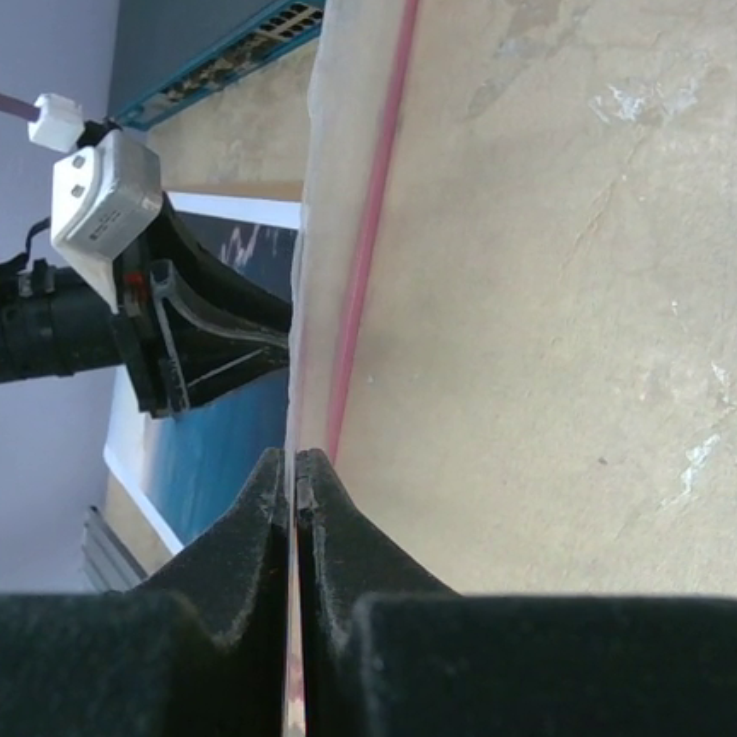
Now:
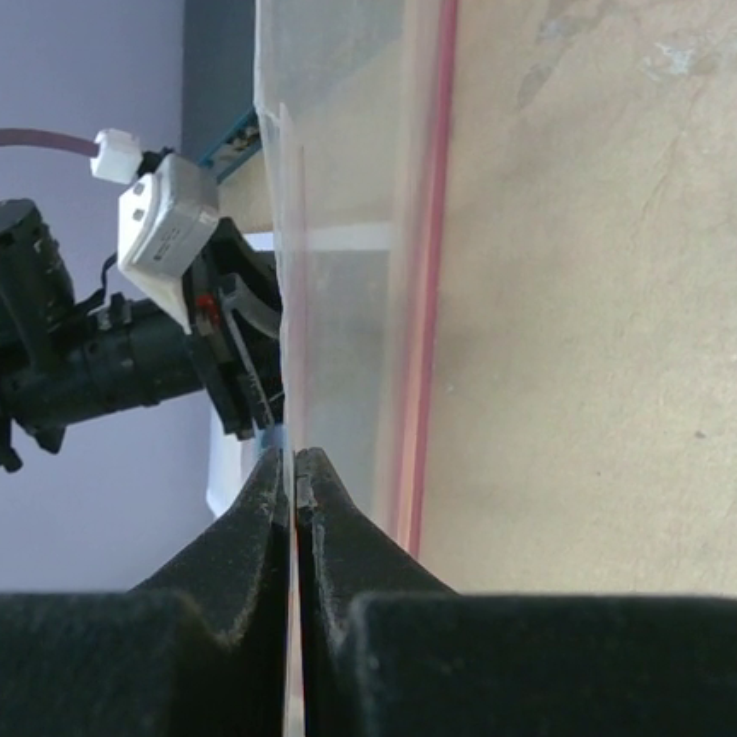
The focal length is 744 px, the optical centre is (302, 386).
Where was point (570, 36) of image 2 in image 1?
[528, 59]
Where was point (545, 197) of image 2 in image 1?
[484, 211]
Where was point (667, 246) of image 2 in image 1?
[595, 281]
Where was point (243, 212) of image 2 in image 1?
[171, 169]
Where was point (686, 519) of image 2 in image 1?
[580, 535]
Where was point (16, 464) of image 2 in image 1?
out of view
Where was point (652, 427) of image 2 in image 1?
[560, 447]
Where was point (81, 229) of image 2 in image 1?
out of view
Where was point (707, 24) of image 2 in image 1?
[658, 78]
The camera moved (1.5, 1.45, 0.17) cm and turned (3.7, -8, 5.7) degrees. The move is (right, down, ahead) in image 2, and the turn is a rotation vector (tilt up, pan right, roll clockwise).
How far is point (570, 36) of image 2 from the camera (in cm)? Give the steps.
Match in image 1: (528, 59)
Lens distortion: small
With the camera's turn undone = (528, 59) rotated by (-3.7, 8, -5.7) degrees = (606, 74)
Disparity in y = 74 - 36 = 38 px
Pixels from centre = 74 - 386 = -312 px
Depth = (focal length · move down - pixels from centre · move ahead) / disparity = (744 · 1.45 - (-312) · 0.17) / 38 = (1078.8 - (-53.04)) / 38 = 1131.84 / 38 = 29.8 cm
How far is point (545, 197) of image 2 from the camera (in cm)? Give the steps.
Match in image 1: (484, 211)
Lens distortion: small
With the camera's turn undone = (484, 211) rotated by (-3.7, 8, -5.7) degrees = (578, 232)
Disparity in y = 232 - 197 = 35 px
Pixels from centre = 232 - 386 = -154 px
Depth = (focal length · move down - pixels from centre · move ahead) / disparity = (744 · 1.45 - (-154) · 0.17) / 35 = (1078.8 - (-26.18)) / 35 = 1104.98 / 35 = 31.6 cm
